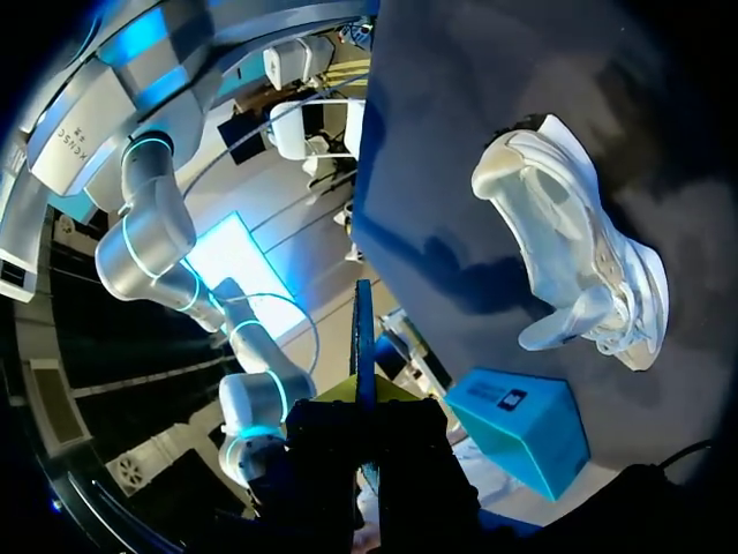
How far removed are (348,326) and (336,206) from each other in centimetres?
116.0

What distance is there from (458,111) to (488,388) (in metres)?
0.576

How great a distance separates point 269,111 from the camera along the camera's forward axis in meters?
1.781

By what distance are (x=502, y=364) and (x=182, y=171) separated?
10.663ft

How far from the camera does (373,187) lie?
57.9 centimetres

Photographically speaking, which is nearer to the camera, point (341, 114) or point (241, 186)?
point (341, 114)

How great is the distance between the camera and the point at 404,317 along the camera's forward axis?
174.4cm

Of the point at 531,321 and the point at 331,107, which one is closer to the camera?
the point at 531,321

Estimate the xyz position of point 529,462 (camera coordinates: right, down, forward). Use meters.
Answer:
(0.455, 0.501, 0.423)

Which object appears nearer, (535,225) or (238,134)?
(535,225)

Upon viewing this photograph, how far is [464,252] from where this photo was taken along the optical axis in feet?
1.385

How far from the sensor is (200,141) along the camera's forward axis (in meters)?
0.409

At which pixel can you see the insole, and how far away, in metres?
(557, 199), 0.170 metres

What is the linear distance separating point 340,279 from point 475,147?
80.34 inches

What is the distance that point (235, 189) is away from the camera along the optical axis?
6.959 feet

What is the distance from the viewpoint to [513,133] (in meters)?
0.147

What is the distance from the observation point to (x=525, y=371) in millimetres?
427

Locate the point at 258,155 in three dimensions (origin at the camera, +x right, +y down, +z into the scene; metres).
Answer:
(-1.168, -1.375, 2.189)

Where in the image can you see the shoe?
(577, 247)
